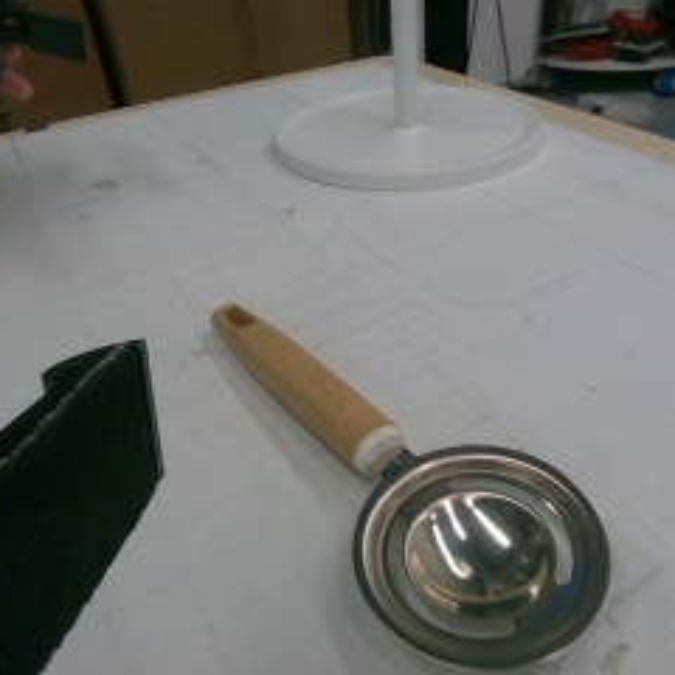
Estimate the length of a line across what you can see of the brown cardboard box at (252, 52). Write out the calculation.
Actual span ≈ 75.2 cm
Edges: (108, 52), (347, 52)
Apparent span = 347 − 108 = 239 px
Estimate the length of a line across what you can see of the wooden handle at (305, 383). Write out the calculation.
Actual span ≈ 2.1 cm
Edges: (286, 407), (322, 365)
Apparent span = √((322 − 286)² + (407 − 365)²) = 55 px
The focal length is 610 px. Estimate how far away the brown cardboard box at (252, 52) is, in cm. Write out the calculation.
Distance = focal length × actual span ÷ apparent span = 610 × 75.2 ÷ 239 = 191.9 cm
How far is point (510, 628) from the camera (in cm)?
15.3
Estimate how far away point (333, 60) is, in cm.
204.5
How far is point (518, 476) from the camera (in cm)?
19.1
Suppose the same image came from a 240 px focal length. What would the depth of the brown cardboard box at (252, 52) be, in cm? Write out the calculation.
Distance = focal length × actual span ÷ apparent span = 240 × 75.2 ÷ 239 = 75.5 cm
